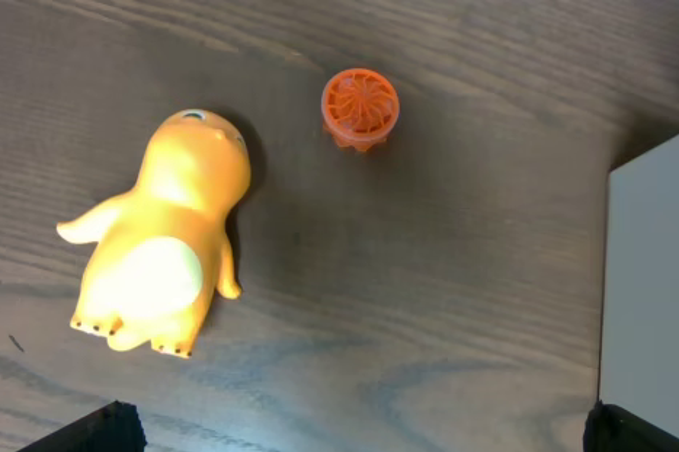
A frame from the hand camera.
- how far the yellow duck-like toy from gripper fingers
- My estimate: 7.0 inches.
